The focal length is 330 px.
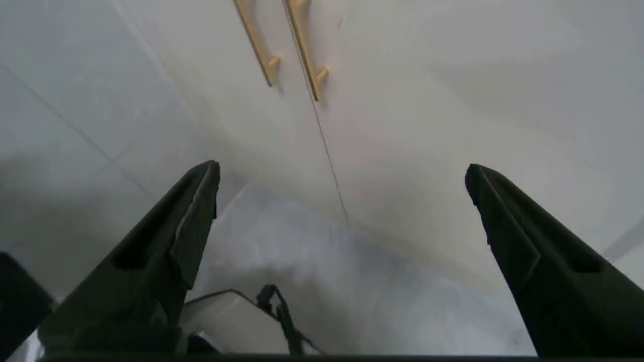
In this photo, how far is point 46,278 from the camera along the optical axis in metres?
0.718

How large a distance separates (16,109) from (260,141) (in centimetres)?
41.0

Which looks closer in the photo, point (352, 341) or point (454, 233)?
point (454, 233)

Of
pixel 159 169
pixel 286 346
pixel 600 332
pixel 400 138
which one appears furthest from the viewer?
pixel 159 169

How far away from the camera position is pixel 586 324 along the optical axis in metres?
0.074

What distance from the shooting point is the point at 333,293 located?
833 millimetres

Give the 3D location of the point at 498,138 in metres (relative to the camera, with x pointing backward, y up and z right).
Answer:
(-0.329, 0.043, 0.175)

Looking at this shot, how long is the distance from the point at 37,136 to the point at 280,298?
1.765ft

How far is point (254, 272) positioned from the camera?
931 mm

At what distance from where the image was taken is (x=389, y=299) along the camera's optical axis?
0.779m

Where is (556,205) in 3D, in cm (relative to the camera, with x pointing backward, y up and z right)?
(-34.9, -2.6, 24.8)

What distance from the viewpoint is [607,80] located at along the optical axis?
0.775 ft

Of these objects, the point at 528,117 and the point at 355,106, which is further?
the point at 355,106

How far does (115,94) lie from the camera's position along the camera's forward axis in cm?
66.6

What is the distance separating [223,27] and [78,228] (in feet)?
1.871

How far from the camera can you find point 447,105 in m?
0.334

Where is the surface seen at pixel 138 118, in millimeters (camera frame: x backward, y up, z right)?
(-720, 138, -399)

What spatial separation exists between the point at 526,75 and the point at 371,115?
0.593ft

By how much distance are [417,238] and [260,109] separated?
36.3cm

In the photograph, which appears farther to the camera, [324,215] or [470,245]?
[324,215]

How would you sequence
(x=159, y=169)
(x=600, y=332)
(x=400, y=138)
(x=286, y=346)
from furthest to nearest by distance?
(x=159, y=169)
(x=286, y=346)
(x=400, y=138)
(x=600, y=332)

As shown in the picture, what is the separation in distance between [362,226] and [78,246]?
63.4 cm

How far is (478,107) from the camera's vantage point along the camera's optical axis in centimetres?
31.4
